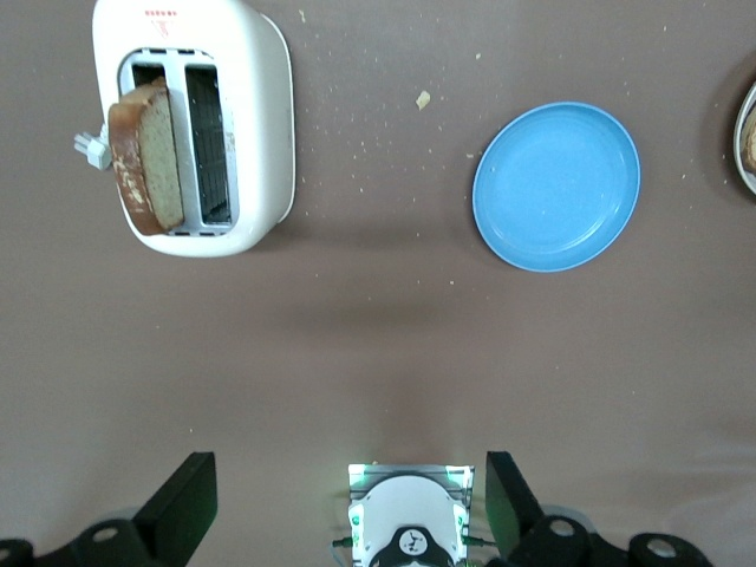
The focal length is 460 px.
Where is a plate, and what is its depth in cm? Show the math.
Pixel: (558, 177)
Endpoints: (493, 250), (619, 124)
Apparent size = sqrt((619 - 493)**2 + (250 - 124)**2) = 178 px
Actual size ~ 19.7 cm
Depth = focal length * actual size / apparent size = 460 * 19.7 / 178 = 50.9 cm
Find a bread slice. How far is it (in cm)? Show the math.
Pixel: (139, 130)
Endpoints: (135, 89), (153, 234)
Apparent size = sqrt((153 - 135)**2 + (234 - 89)**2) = 146 px
Actual size ~ 10.5 cm
Depth = focal length * actual size / apparent size = 460 * 10.5 / 146 = 33.1 cm
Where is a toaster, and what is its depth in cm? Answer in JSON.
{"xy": [219, 53], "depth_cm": 35.5}
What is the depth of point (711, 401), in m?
0.674
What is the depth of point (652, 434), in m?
0.694
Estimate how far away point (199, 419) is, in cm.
67.2
